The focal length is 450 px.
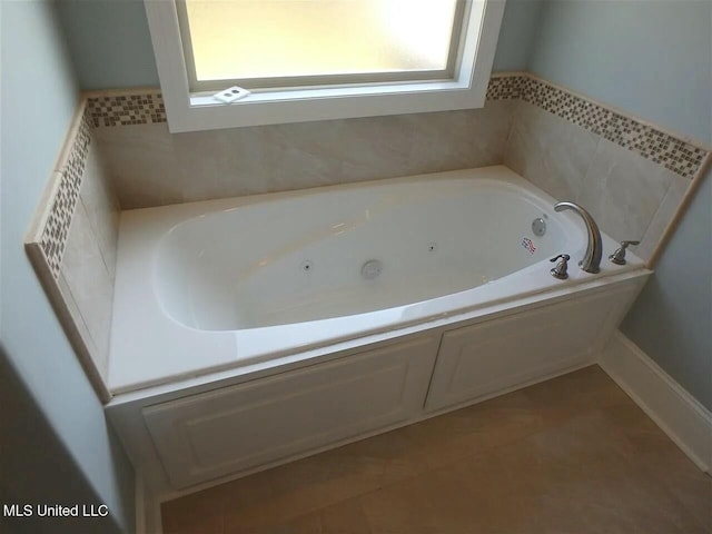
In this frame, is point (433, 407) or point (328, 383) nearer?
point (328, 383)

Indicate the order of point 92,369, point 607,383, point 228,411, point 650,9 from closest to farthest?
point 92,369, point 228,411, point 650,9, point 607,383

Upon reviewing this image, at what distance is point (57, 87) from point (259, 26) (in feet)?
2.33

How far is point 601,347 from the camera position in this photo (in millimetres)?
1799

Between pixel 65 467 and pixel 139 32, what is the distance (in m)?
1.22

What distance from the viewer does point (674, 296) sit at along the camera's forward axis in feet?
5.03

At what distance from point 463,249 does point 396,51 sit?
0.91m

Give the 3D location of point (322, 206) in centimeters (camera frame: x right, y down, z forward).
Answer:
(-14, -25, 184)

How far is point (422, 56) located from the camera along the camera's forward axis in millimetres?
1833

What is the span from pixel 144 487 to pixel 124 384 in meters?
0.38

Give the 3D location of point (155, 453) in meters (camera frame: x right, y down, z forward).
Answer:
(-0.54, 0.50, 1.20)

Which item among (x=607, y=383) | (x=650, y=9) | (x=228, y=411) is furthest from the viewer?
(x=607, y=383)

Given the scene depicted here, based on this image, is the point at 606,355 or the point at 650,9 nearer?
the point at 650,9

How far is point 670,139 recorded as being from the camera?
1.42 m

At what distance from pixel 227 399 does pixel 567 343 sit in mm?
1234

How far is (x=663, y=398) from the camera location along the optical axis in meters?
1.62

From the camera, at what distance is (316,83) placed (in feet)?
5.65

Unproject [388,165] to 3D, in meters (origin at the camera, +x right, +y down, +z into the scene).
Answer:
(0.14, -0.44, 1.94)

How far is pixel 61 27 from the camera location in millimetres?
1278

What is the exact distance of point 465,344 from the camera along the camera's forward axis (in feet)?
4.61

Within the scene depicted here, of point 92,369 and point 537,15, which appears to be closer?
point 92,369

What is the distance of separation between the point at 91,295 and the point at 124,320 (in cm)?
17

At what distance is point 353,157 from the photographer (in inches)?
72.8
